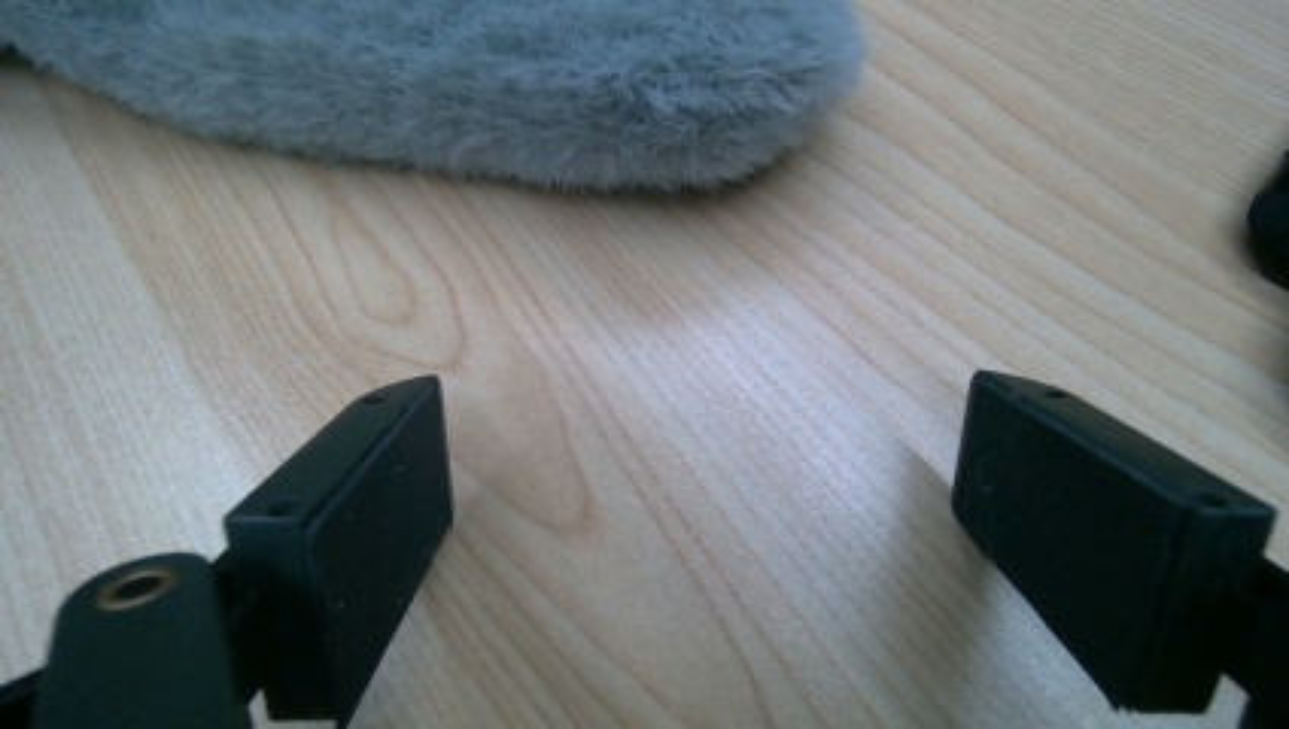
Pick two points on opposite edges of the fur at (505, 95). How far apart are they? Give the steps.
Physical span ≈ 14.4 cm
Edge pixels: (107, 95), (843, 95)
Apparent span = 843 - 107 = 736 px
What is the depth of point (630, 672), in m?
0.091
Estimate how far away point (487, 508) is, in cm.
10.2
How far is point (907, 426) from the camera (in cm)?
10.9
